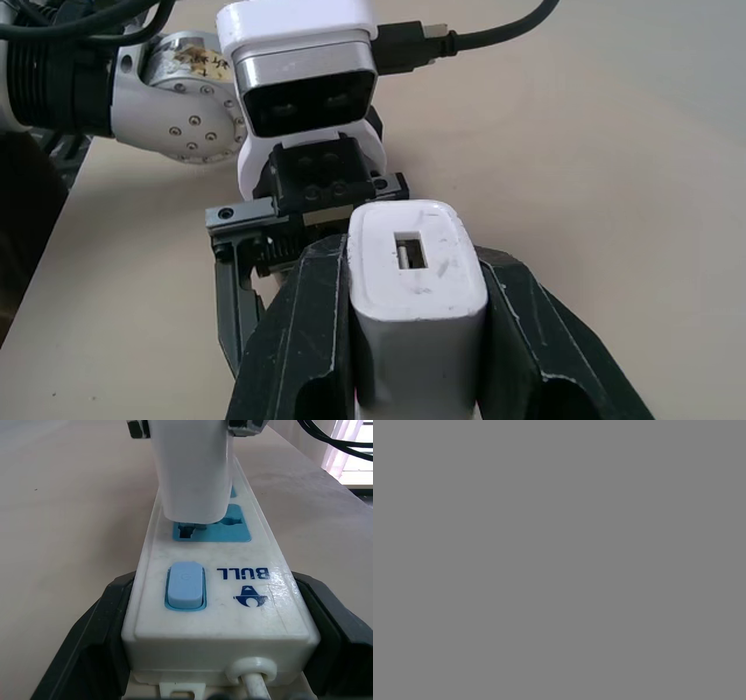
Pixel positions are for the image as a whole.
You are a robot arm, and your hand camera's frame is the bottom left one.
Would a ruler show the switch seen at column 185, row 586 as wider than 0.03m? Write 1 for yes and 0 for no. 0
